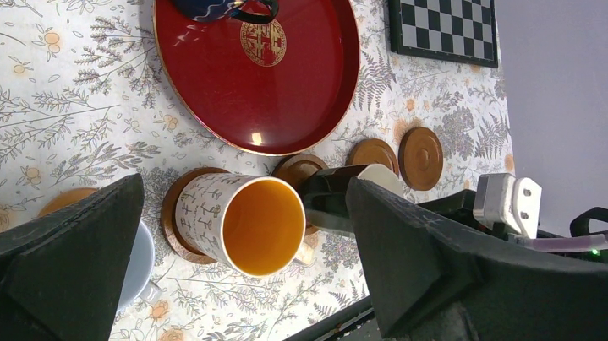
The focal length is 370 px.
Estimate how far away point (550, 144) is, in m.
0.797
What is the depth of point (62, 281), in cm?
8.6
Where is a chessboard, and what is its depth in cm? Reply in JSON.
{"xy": [442, 19], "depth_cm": 64.7}
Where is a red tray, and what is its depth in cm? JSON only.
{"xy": [263, 78], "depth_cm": 46.7}
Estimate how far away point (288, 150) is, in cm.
46.1
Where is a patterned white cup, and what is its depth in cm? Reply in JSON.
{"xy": [240, 210], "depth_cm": 40.2}
